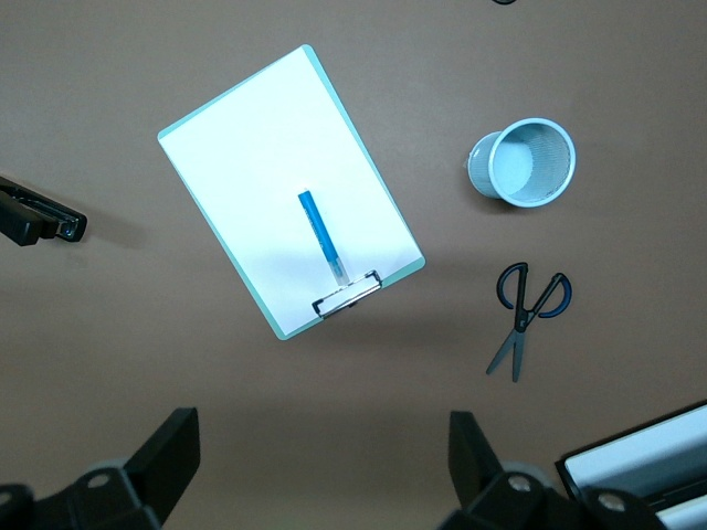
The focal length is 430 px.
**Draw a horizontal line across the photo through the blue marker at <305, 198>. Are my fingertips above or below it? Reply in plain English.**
The fingertips appear below the blue marker at <305, 198> in the photo.

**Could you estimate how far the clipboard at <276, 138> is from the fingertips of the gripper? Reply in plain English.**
The straight-line distance between the gripper tips and the clipboard at <276, 138> is 43.6 cm.

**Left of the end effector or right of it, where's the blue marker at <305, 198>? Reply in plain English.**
To reach the blue marker at <305, 198>, the hand has to go left.

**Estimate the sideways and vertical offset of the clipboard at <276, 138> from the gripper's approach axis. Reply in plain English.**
To line the gripper up with the clipboard at <276, 138> in its own frame, it should move 8.4 cm left and 17.6 cm up.

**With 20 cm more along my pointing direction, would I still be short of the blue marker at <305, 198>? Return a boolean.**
true

